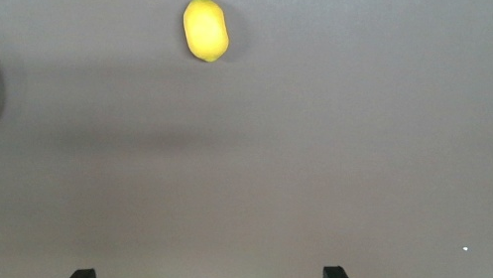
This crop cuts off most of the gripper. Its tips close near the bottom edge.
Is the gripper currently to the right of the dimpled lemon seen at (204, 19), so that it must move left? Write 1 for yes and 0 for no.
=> 1
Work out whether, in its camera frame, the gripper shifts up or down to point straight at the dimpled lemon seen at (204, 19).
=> up
